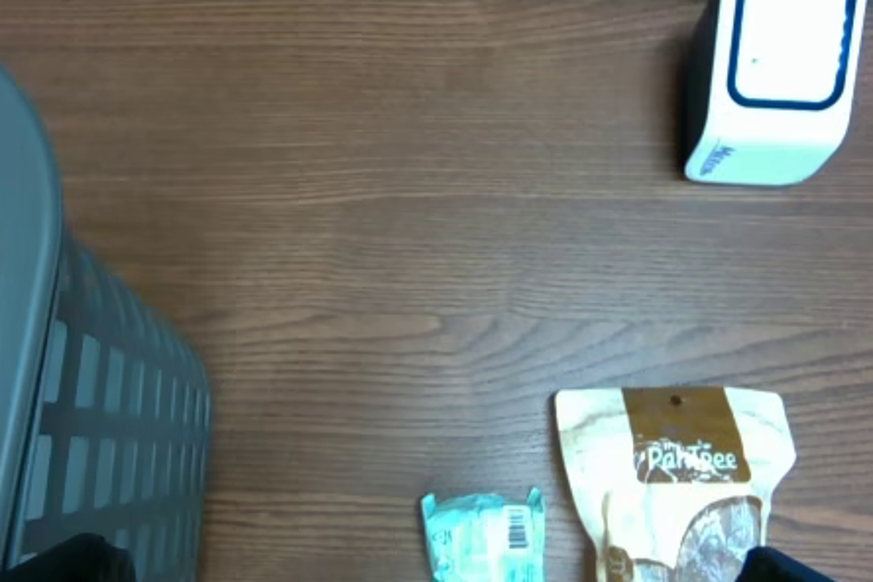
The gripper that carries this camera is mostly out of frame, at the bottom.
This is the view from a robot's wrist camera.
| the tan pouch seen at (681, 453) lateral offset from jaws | Right by 6.1 inches |
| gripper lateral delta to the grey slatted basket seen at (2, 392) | Left by 3.4 inches |
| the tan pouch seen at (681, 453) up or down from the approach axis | Down |
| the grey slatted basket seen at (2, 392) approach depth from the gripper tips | 1.7 inches |
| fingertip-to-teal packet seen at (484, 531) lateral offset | Right by 1.4 inches |
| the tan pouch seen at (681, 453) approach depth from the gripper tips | 9.9 inches |
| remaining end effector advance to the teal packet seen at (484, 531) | 9.2 inches |
